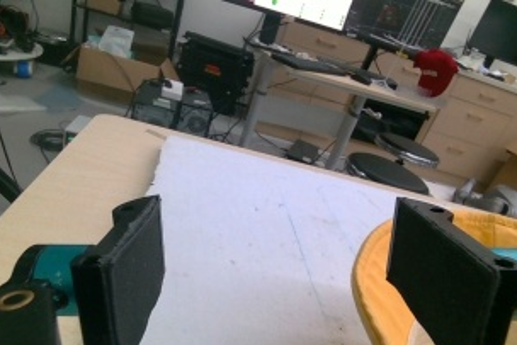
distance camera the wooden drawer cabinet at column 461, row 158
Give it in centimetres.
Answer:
~306.5 centimeters
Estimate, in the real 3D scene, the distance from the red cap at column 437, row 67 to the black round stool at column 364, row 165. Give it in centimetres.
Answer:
~69.7 centimeters
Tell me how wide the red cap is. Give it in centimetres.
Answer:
~20.4 centimeters
